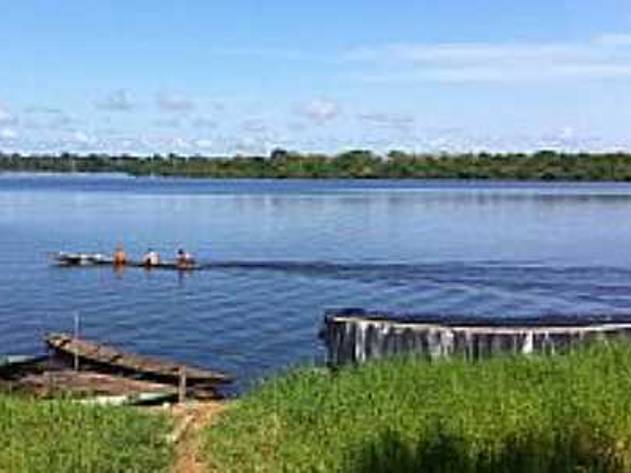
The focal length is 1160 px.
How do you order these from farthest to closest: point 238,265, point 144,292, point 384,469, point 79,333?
point 238,265 > point 144,292 > point 79,333 > point 384,469

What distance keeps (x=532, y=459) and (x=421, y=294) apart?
128ft

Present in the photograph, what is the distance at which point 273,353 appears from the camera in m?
35.7

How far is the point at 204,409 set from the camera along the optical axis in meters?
17.8

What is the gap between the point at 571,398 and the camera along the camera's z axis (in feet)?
49.1

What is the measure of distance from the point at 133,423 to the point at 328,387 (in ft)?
9.34

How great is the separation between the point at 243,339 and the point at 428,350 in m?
15.4

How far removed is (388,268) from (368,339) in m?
36.7

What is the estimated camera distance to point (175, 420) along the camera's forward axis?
1651cm

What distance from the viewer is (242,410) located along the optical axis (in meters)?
15.8

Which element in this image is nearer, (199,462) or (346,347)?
(199,462)

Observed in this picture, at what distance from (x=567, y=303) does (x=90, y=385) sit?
26.9 metres

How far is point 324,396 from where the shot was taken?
15.6 metres

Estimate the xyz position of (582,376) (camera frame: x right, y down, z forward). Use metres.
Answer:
(3.71, 1.94, 16.31)

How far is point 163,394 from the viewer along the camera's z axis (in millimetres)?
26060

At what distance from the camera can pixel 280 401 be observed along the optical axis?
15699mm

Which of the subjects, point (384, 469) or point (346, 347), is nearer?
point (384, 469)

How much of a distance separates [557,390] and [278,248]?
5781 centimetres

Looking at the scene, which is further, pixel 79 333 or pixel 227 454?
pixel 79 333

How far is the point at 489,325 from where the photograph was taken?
24.5m

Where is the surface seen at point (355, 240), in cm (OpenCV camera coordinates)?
(272, 27, 7868)

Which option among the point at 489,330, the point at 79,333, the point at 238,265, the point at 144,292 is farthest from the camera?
the point at 238,265

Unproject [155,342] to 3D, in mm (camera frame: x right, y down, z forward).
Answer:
(-5328, 3548, 38338)
